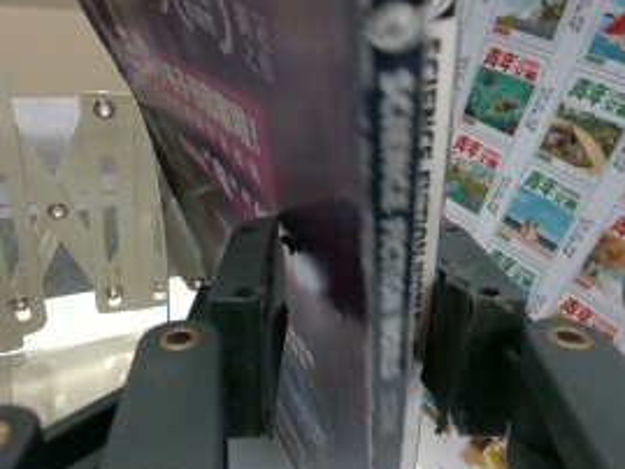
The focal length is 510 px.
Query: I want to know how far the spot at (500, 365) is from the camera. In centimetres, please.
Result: 7.9
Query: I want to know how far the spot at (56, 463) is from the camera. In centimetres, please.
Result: 6.2
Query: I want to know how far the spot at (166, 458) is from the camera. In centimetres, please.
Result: 5.0
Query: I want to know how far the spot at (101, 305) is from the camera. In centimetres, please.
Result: 29.0
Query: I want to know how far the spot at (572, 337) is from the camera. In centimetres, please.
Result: 7.1
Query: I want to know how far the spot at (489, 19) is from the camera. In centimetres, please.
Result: 18.5
